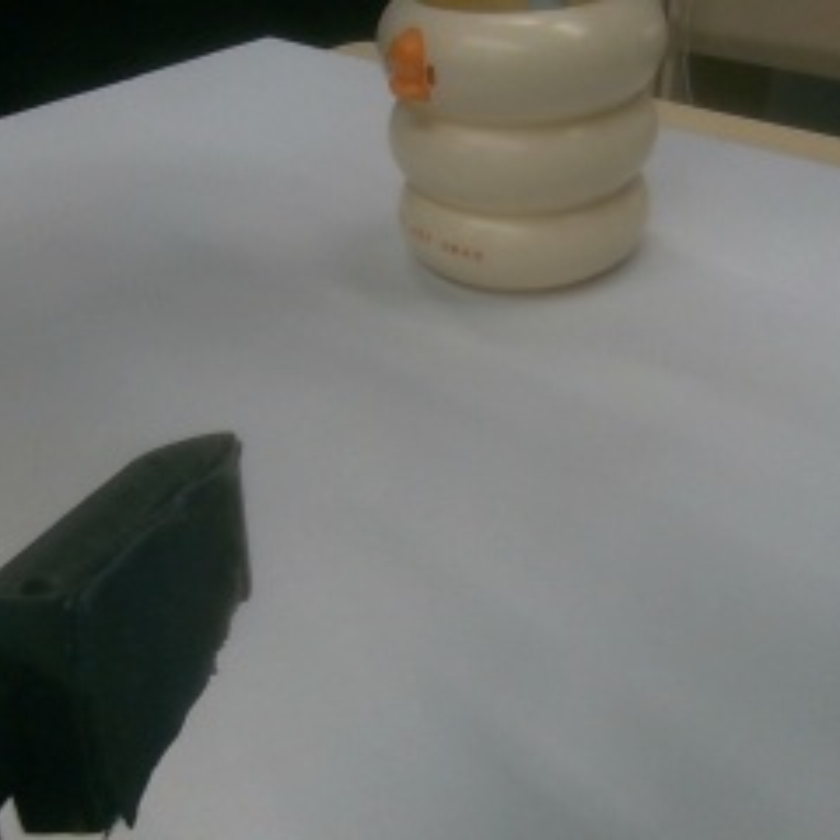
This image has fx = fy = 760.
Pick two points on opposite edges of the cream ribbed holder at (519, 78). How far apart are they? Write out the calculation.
Actual size ~ 9.4 cm
Edges: (393, 145), (649, 145)
Size in pixels = 649 - 393 = 256 px
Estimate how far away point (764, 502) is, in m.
0.21
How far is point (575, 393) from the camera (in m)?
0.26
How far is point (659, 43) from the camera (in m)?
0.26
